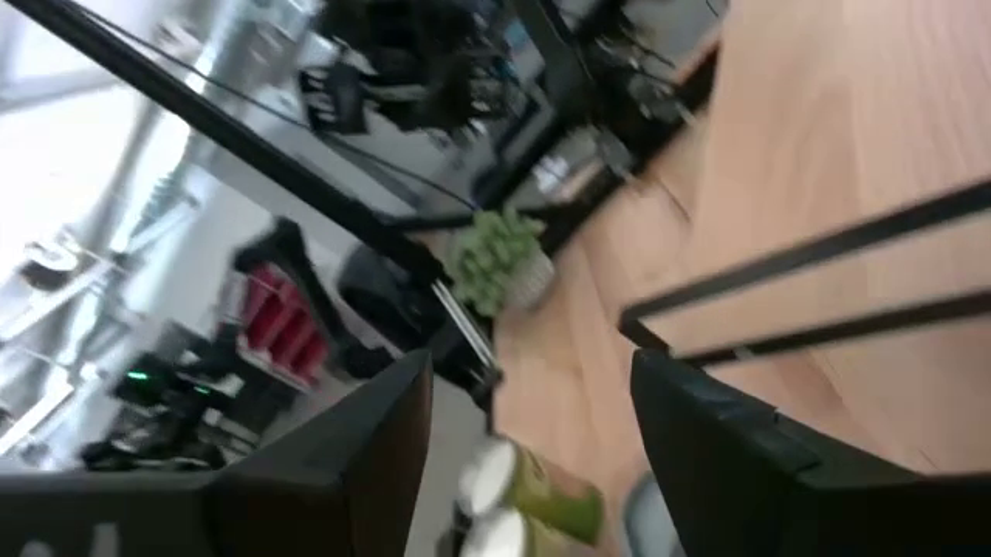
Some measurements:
From the fingertips, how far forward (along the gripper axis) is the cans near (527, 495)? about 19.3 cm
